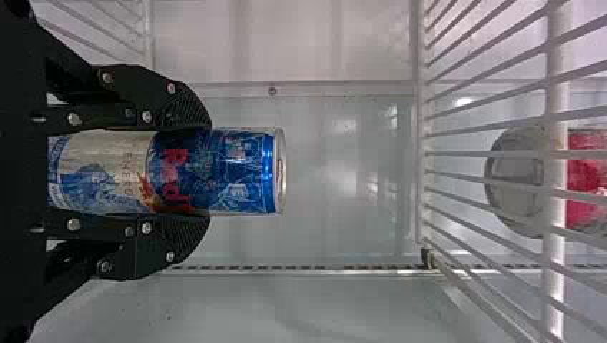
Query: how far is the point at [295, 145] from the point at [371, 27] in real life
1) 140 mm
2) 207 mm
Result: 1
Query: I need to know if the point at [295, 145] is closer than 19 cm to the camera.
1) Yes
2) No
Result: 2
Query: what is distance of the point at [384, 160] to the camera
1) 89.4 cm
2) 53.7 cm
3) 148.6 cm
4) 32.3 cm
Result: 4
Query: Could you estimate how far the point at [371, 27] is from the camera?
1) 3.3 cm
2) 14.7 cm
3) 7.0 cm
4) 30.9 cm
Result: 4
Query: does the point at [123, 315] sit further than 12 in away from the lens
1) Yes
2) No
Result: 2
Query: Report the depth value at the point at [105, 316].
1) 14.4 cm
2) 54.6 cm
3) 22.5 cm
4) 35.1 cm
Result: 3
